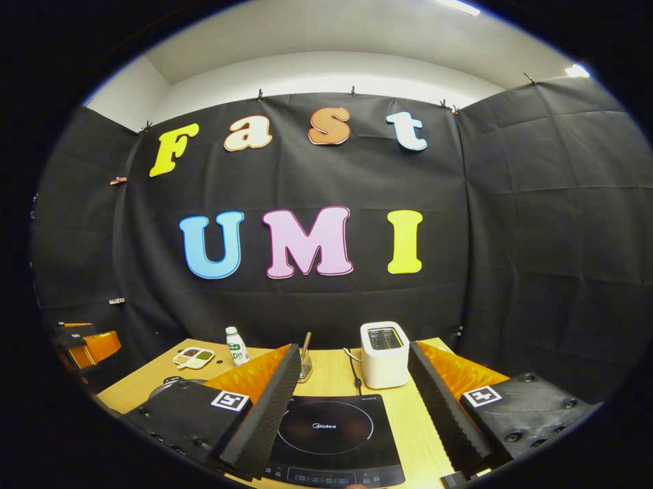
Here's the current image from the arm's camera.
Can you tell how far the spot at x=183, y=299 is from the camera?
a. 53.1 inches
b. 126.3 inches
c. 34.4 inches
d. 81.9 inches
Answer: c
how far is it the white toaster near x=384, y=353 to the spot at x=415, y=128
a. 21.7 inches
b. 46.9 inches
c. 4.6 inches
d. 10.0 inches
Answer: b
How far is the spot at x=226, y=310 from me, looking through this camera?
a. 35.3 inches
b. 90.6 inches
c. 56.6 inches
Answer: a
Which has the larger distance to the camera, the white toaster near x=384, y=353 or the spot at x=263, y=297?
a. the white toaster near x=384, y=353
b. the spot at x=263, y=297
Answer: b
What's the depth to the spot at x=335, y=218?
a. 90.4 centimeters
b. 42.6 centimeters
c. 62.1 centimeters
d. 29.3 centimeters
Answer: a
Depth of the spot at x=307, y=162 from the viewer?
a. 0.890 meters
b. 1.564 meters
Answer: a
